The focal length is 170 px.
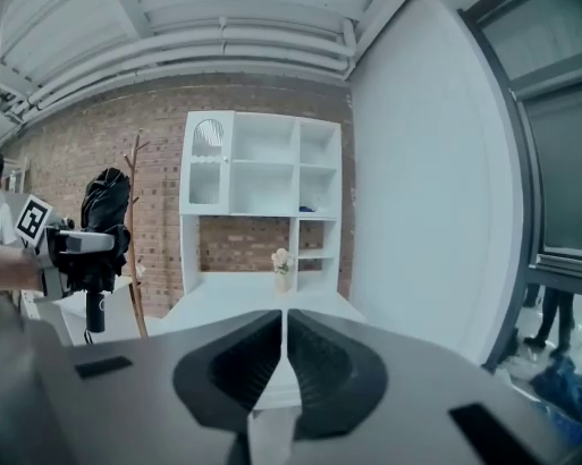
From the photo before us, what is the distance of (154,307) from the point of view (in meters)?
1.198

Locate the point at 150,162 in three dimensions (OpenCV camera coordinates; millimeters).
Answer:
(-1142, -565, 1090)

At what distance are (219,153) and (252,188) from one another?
0.356 meters

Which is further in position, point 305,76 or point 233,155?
point 305,76

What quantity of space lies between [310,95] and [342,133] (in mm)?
452

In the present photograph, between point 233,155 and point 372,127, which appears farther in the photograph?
point 372,127

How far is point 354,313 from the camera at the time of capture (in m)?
0.863

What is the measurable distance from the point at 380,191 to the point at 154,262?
1.849 metres

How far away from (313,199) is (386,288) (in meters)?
0.809

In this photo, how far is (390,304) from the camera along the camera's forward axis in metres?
1.027

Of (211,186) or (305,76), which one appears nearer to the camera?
(211,186)

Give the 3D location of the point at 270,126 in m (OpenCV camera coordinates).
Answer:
(-0.138, -0.741, 1.075)

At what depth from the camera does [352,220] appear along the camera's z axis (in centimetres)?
147.5

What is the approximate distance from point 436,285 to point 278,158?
127.3cm

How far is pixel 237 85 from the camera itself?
3.824 ft

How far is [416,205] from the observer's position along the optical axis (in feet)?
2.802

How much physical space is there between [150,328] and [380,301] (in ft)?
6.118

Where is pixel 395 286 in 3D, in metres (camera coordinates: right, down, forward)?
(0.677, 0.351, 1.003)

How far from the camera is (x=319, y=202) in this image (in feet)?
3.813

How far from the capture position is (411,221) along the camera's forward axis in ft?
2.947

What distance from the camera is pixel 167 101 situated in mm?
1056
